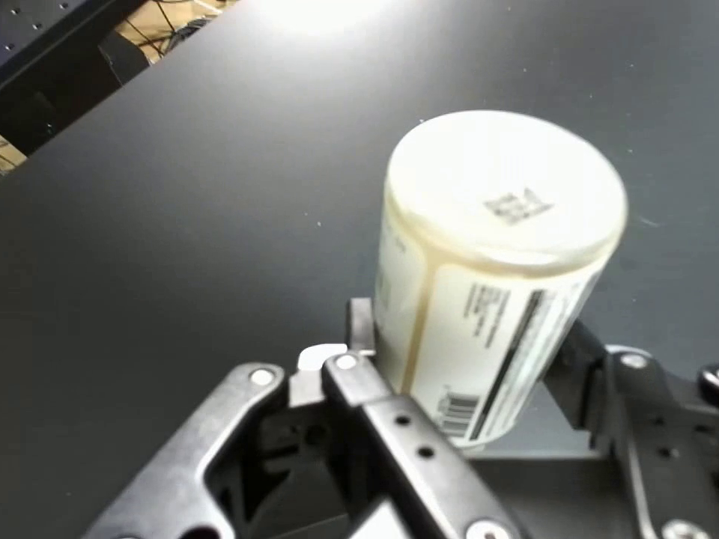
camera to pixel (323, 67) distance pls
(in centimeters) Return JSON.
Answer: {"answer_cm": 46.7}
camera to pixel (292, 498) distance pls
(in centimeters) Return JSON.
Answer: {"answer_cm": 33.5}
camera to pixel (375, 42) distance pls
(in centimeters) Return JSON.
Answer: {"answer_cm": 47.6}
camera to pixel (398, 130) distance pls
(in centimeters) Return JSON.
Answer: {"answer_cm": 44.0}
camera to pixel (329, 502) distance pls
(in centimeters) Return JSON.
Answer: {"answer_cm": 33.3}
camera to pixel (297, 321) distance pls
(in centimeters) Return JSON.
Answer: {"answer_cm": 37.9}
